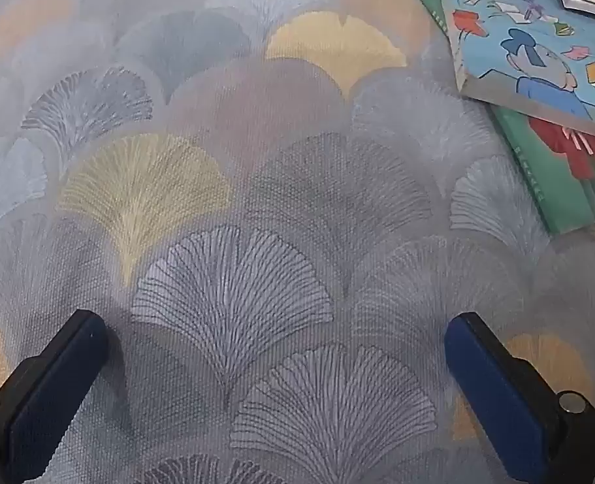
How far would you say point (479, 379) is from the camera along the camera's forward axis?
0.280ft

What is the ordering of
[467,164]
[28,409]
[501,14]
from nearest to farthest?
1. [28,409]
2. [467,164]
3. [501,14]

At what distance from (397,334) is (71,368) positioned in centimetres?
8.0

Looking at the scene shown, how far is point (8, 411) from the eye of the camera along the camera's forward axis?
0.06 metres

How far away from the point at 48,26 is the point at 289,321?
0.529 feet

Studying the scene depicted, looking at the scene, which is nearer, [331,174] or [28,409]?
[28,409]

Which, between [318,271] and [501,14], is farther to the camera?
[501,14]

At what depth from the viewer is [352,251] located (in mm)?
107

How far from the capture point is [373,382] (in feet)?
0.32

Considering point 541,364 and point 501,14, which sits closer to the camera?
point 541,364

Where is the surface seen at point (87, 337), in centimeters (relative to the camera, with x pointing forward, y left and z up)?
(8.6, 5.0, -2.4)

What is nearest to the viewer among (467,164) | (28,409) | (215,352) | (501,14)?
(28,409)

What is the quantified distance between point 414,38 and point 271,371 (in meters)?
0.13

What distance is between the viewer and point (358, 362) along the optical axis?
98 mm

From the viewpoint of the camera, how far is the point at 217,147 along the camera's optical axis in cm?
11.6

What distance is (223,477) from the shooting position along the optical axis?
86mm

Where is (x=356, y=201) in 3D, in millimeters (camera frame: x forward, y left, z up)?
(113, -17, 11)

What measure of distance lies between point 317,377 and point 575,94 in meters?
0.14

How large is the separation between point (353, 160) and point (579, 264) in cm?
8.5

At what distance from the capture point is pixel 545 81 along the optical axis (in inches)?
5.01

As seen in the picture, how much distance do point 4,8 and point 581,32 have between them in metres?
0.30

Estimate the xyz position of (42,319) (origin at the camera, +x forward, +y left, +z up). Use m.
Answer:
(0.094, 0.070, -0.023)

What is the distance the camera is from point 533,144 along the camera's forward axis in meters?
0.12
